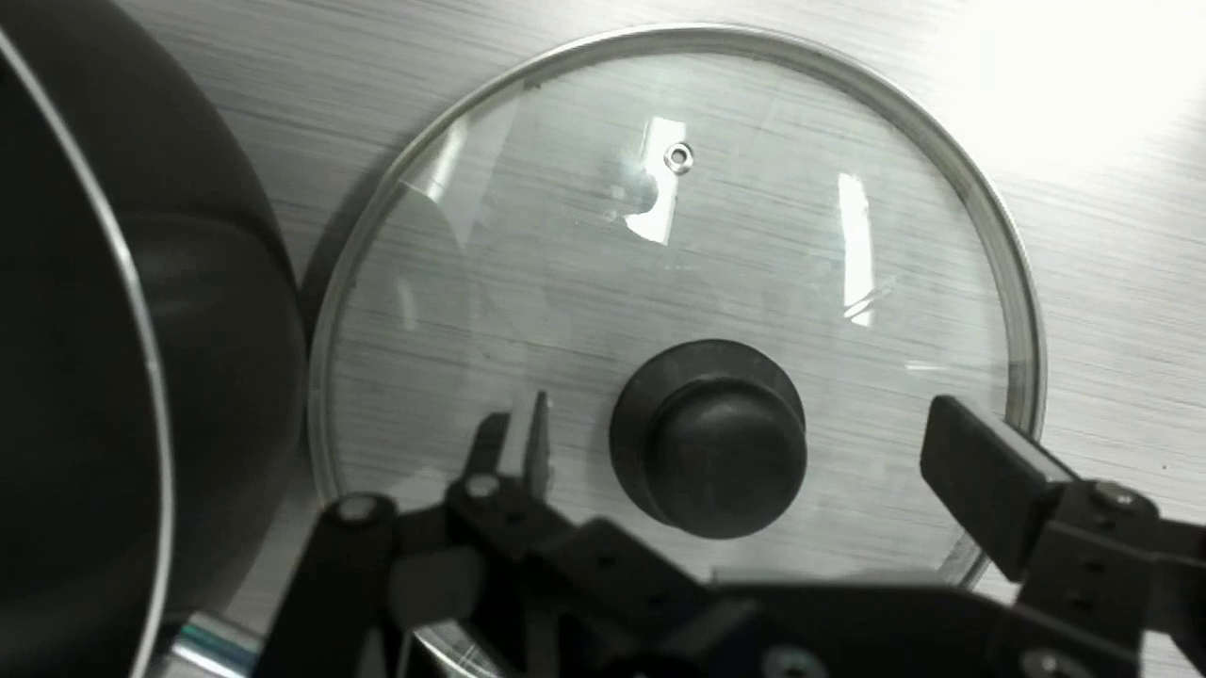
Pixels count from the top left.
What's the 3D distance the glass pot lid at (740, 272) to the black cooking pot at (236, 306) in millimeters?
152 millimetres
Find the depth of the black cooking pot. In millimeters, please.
149 millimetres
